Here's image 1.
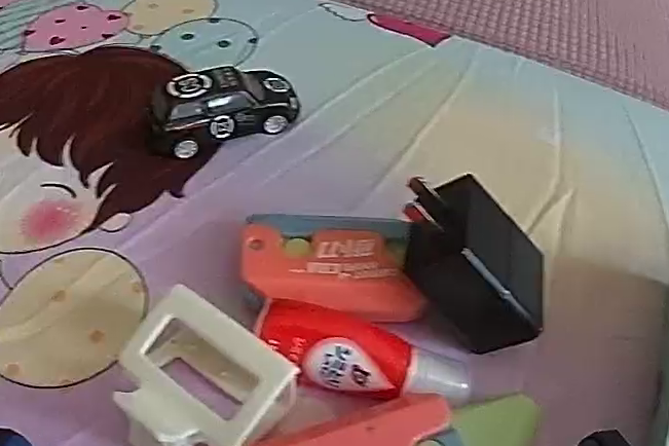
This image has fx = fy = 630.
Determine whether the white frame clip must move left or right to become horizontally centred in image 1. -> right
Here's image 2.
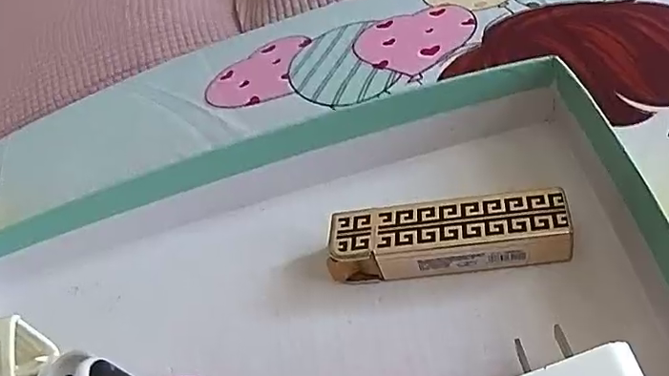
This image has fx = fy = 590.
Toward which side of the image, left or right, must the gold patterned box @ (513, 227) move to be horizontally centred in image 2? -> left
